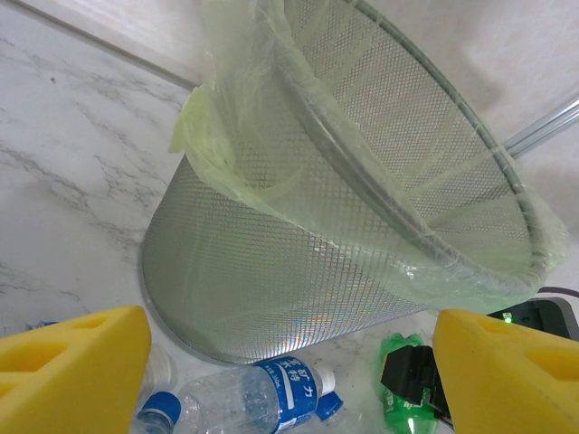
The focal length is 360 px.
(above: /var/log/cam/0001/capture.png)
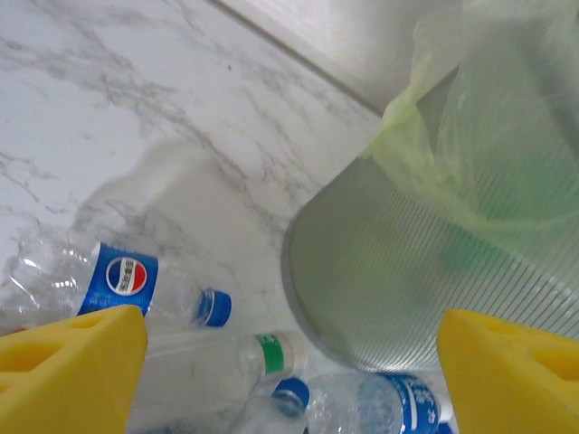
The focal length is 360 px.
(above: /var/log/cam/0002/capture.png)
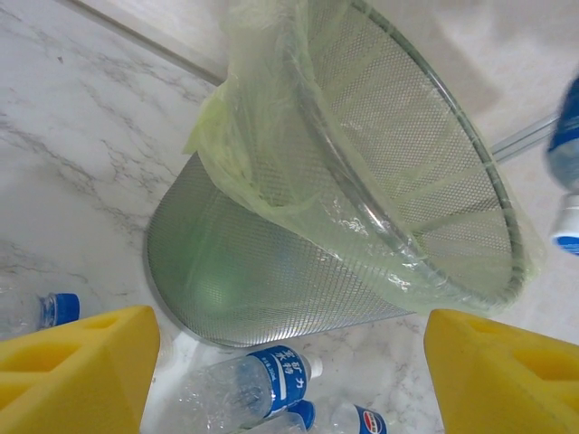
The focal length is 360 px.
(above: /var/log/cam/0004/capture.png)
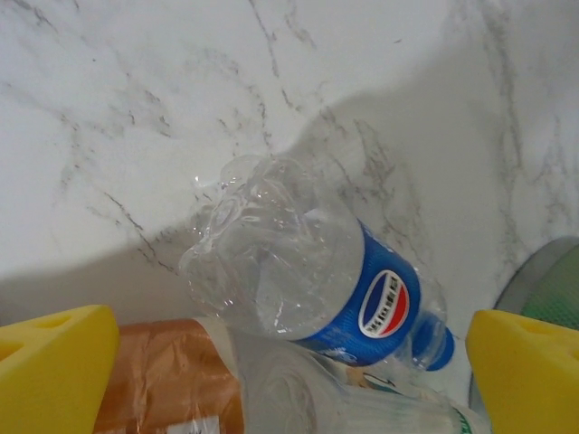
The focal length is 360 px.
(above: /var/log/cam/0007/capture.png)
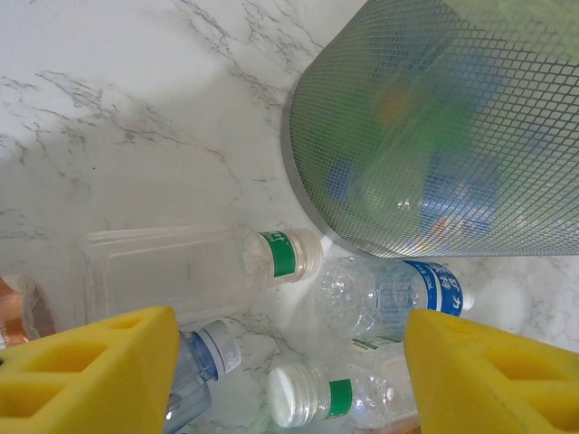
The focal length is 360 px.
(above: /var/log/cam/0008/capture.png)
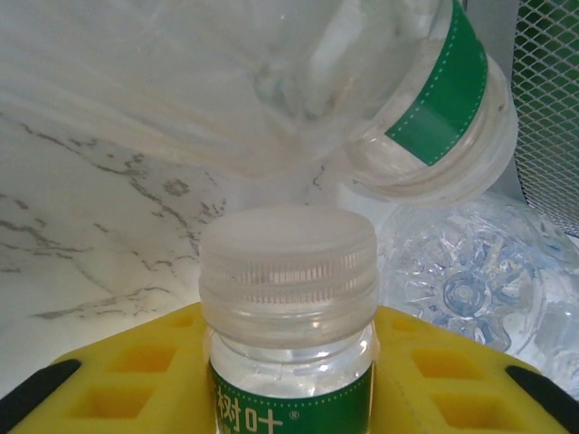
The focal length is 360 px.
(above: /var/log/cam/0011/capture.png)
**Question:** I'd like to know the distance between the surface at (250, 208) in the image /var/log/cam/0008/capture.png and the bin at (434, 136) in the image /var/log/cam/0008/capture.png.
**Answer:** The distance is about 15 cm.

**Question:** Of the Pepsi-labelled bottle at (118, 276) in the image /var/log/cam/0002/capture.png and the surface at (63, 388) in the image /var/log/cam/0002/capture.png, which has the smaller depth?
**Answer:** I'd say the surface at (63, 388) in the image /var/log/cam/0002/capture.png.

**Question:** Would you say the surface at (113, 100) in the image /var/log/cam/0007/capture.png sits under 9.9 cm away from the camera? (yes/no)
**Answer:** No

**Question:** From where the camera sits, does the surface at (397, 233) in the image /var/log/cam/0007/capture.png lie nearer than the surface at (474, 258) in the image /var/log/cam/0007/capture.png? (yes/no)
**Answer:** Yes

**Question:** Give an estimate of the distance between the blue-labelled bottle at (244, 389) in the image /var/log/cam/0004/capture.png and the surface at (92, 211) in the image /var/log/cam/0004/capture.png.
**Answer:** 24 cm

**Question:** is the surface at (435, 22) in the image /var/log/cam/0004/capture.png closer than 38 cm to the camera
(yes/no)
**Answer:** No

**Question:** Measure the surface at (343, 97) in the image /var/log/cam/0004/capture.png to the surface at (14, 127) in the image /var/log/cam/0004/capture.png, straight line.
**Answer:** Looks like 33 cm.

